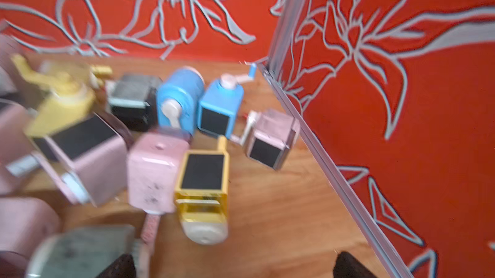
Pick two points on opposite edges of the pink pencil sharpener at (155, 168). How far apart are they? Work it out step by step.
Actual size: about 4.9 cm
Endpoints: (127, 162), (178, 174)
Size in the image = sqrt((178 - 127)^2 + (174 - 162)^2) = 52 px
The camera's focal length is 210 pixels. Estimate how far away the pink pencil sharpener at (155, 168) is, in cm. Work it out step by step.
Depth = focal length * actual size / size in the image = 210 * 4.9 / 52 = 19.8 cm
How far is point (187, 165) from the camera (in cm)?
20.2
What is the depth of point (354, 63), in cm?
35.6
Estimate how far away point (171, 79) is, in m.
0.288
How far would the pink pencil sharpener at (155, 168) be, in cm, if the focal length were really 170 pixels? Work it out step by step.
Depth = focal length * actual size / size in the image = 170 * 4.9 / 52 = 16.0 cm
